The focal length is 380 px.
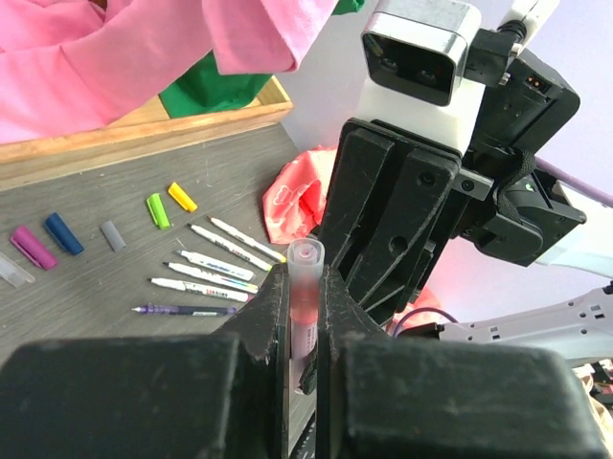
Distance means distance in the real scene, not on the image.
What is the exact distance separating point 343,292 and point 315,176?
0.463 meters

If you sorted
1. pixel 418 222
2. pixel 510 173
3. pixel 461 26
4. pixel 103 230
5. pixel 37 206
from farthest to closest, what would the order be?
pixel 103 230, pixel 37 206, pixel 510 173, pixel 418 222, pixel 461 26

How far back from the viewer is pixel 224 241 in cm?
47.9

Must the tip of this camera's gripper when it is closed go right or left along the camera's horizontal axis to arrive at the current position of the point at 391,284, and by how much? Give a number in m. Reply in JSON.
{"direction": "right", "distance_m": 0.048}

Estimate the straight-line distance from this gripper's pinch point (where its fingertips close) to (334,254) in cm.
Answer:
3.8

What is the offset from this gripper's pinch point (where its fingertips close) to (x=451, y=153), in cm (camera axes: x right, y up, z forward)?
(7.0, 5.3, 2.5)

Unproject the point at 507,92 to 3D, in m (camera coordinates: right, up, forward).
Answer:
(0.111, 0.077, 0.207)

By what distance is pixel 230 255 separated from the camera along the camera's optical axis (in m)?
0.486

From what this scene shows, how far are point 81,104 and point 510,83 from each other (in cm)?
40.2

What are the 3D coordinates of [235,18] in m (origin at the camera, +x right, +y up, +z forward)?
(-0.047, 0.140, 0.245)

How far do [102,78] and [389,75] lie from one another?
322 mm

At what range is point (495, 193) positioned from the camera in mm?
255

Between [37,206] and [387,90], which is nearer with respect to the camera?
[387,90]

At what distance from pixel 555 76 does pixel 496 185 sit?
7.3cm

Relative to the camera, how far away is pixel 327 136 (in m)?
0.761

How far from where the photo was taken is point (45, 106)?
36.4 cm

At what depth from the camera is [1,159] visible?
284 millimetres

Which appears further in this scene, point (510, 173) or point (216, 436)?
point (510, 173)

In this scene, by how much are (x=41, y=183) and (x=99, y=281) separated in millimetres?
108

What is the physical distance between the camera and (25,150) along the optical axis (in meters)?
0.300

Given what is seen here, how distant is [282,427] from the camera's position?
0.069 metres

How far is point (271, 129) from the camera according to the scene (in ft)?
2.337

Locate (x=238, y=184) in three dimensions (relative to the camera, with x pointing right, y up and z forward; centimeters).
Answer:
(-10.4, 7.1, 56.6)

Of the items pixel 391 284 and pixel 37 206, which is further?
pixel 37 206

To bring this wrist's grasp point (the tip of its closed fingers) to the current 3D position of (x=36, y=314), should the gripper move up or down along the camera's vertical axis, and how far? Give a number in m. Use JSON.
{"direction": "down", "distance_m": 0.050}

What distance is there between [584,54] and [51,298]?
28.93 inches

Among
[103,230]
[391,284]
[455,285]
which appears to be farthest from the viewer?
[455,285]
